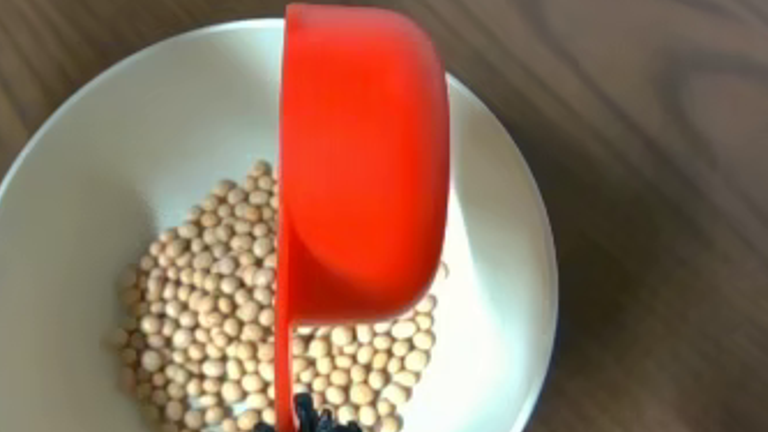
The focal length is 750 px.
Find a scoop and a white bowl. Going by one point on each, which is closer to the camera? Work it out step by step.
Scoop: pixel (363, 100), depth: about 10.6 cm
White bowl: pixel (169, 128), depth: about 26.6 cm
Depths: 10.6 < 26.6
Closer to the camera: scoop
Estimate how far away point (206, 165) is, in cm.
28.3
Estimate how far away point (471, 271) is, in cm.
24.2
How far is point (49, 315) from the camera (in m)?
0.245
